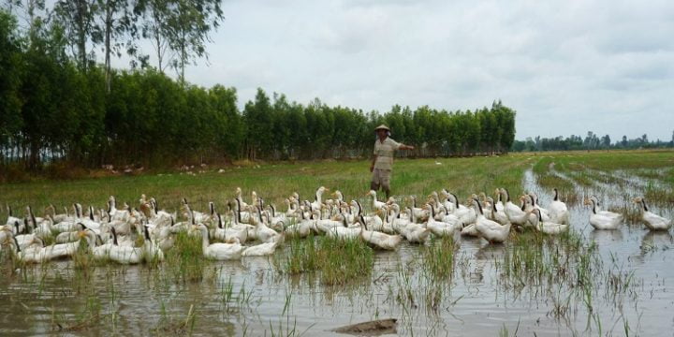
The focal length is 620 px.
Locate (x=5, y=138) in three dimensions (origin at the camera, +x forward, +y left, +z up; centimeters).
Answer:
(2870, 1527, 140)

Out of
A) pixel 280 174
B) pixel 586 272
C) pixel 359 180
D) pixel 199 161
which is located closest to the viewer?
pixel 586 272

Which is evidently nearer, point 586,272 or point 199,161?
point 586,272

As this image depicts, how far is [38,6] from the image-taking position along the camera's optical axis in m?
38.3

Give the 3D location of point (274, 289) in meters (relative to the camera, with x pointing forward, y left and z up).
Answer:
(8.20, 0.82, -1.59)

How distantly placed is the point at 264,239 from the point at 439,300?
18.3 feet

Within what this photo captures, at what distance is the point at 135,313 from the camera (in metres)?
7.12

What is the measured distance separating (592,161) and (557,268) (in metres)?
50.4

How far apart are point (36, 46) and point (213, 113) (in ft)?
65.2

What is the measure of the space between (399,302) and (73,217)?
10119 millimetres

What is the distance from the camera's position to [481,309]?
23.1 feet

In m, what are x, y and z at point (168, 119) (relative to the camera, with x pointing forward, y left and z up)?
(42.09, 11.41, 3.32)

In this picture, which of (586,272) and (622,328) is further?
(586,272)

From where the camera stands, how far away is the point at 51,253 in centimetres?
1055

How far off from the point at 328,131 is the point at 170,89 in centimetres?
3504

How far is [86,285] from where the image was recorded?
340 inches

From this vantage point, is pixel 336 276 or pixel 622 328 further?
pixel 336 276

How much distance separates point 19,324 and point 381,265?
16.7 ft

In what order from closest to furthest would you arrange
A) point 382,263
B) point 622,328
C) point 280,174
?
point 622,328
point 382,263
point 280,174

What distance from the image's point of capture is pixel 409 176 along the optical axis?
31.2m

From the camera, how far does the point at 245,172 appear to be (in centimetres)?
4125

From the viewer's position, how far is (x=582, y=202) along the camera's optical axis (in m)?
18.1

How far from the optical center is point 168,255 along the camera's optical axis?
1072 centimetres
